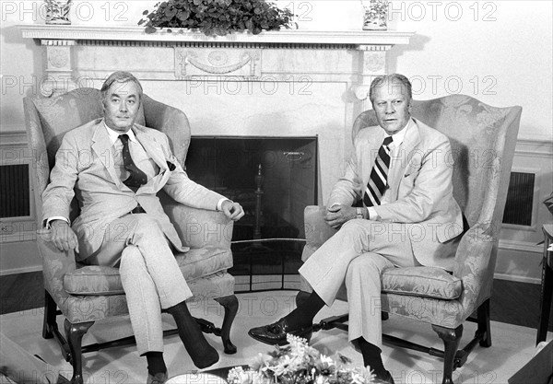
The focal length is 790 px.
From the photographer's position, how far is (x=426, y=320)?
3.29 m

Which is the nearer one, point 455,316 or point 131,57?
point 455,316

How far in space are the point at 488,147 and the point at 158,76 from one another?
82.0 inches

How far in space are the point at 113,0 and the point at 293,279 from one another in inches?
79.4

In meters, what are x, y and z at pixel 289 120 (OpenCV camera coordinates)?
(0.08, -0.46, 5.02)

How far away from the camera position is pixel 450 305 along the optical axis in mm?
3229

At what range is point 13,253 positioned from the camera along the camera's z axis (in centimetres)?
486

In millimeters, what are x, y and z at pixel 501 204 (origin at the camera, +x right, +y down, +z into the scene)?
(1015, 58, 3568)

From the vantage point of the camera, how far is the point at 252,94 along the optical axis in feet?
16.2

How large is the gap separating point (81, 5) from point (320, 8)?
4.83ft

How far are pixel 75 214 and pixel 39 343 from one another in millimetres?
640

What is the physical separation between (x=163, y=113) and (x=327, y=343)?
140 centimetres

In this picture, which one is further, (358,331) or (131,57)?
(131,57)

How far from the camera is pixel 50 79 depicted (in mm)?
4629

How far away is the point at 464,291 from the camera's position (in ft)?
10.6

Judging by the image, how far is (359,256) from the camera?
338 cm

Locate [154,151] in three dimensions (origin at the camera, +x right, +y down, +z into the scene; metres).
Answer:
(-0.57, -0.19, 3.67)

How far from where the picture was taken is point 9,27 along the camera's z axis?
4.69 meters

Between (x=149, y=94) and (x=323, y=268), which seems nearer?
(x=323, y=268)

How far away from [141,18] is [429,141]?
6.98 ft

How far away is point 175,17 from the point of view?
462 cm
